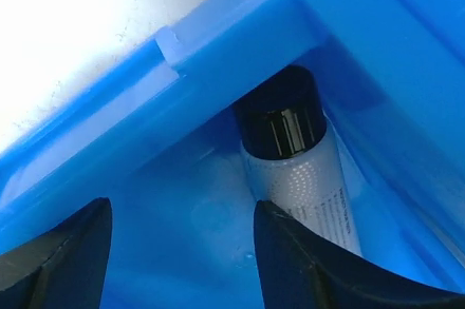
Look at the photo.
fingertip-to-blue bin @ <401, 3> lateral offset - 4.0 centimetres right
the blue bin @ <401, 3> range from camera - 7.1 centimetres
